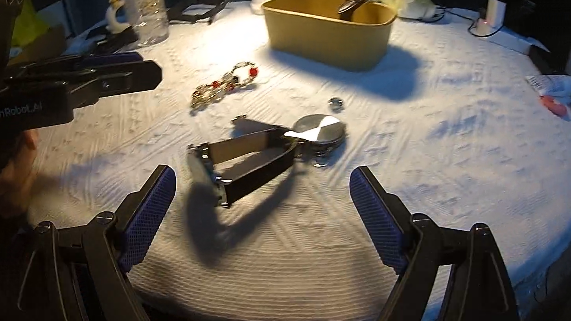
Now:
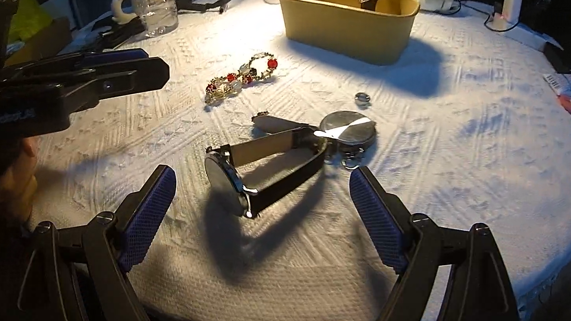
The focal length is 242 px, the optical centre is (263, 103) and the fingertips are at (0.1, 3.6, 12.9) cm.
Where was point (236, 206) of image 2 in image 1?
[214, 197]
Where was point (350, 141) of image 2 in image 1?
[320, 141]
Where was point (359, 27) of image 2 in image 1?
[335, 36]
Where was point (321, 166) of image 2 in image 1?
[291, 163]
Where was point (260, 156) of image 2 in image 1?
[237, 155]
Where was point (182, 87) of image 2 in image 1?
[170, 93]
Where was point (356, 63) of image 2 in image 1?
[333, 71]
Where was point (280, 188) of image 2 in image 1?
[252, 180]
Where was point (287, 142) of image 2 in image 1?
[262, 142]
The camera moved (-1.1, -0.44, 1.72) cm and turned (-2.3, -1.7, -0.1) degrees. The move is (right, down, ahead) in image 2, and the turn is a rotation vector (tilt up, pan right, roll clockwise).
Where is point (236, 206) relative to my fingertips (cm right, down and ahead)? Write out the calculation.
In image 1: (214, 197)
Lens distortion: small
Corrected for the turn = (214, 197) rotated by (2.3, 1.7, 0.1) degrees = (222, 185)
Shift in y = 185 - 206 = -21 px
Pixels from centre = 185 - 103 = 82 px
Depth = (focal length * move down - pixels from centre * move ahead) / shift = (242 * (-0.44) - 82 * 1.72) / (-21) = (-106.48 - 141.04) / (-21) = -247.52 / (-21) = 11.8 cm
Right of the camera ~ -1.4 cm
Down from the camera ~ 5.4 cm
From the fingertips = (right, down, depth) - fingertips = (-1.4, 5.4, 11.8) - (0.1, 3.6, 12.9) = (-1.5, 1.8, -1.1) cm
Between the fingers? maybe
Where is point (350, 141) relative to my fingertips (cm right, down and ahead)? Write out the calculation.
In image 1: (320, 141)
Lens distortion: too large to triangulate
Depth ~ 14.0 cm
Right of the camera ~ 5.4 cm
Down from the camera ~ 2.3 cm
From the fingertips = (right, down, depth) - fingertips = (5.4, 2.3, 14.0) - (0.1, 3.6, 12.9) = (5.3, -1.3, 1.1) cm
Between the fingers? no
